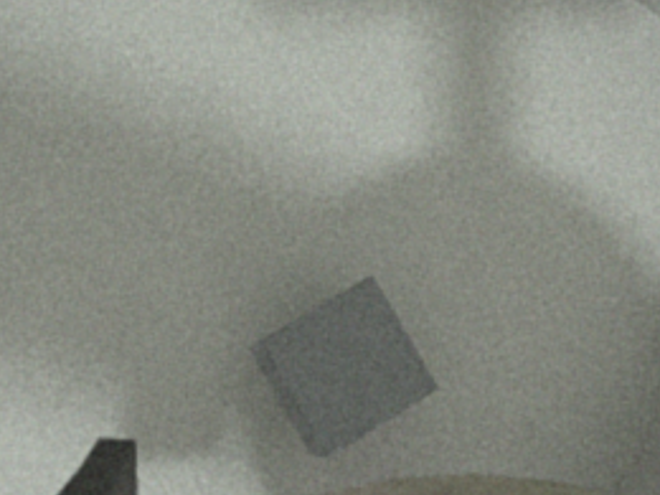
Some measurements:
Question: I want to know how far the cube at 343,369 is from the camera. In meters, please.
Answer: 0.199 m

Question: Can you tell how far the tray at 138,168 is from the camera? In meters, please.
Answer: 0.221 m

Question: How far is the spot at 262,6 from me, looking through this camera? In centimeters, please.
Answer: 22.9 cm

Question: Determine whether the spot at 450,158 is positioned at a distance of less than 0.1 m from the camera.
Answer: No

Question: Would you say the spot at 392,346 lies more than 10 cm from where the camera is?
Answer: Yes

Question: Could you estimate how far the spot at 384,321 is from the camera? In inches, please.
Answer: 7.9 in

